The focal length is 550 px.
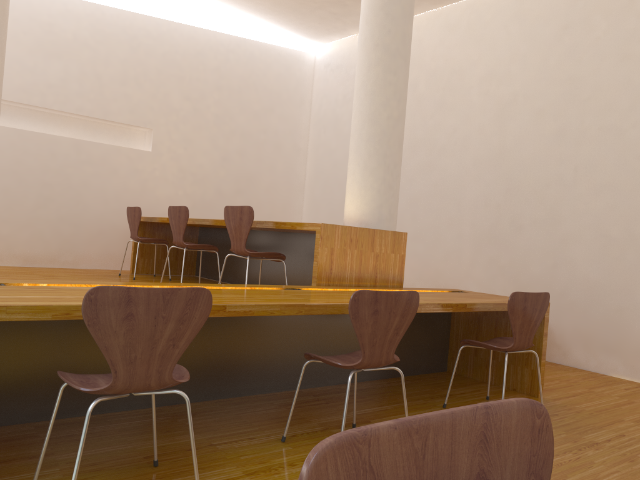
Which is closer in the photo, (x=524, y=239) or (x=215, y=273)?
(x=524, y=239)

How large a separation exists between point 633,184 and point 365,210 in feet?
7.00

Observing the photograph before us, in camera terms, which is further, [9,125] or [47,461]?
[9,125]

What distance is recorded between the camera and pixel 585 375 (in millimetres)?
4314

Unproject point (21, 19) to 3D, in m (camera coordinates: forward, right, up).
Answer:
(5.53, -2.98, 2.20)

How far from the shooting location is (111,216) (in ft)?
20.2

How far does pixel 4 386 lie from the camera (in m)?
2.29

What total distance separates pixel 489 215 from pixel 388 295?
3.50 meters

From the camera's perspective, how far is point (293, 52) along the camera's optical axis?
24.8 ft

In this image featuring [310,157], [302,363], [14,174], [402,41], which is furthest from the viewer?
[310,157]

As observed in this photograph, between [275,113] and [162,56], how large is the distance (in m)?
1.65

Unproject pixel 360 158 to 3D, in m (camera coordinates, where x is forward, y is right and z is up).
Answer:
(4.29, 0.32, 0.63)

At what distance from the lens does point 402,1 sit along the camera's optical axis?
169 inches

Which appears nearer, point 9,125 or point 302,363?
point 302,363

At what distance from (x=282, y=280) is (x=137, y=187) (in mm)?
2450

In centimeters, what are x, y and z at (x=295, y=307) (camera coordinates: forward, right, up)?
(229, -10, -28)

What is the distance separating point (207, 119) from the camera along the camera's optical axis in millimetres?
6821

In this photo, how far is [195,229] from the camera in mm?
6230

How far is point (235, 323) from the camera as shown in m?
2.95

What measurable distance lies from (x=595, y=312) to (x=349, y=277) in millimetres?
2330

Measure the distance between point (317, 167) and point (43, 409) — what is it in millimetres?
5604

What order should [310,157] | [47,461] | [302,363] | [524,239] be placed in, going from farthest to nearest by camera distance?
[310,157], [524,239], [302,363], [47,461]

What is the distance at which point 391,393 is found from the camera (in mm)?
3316
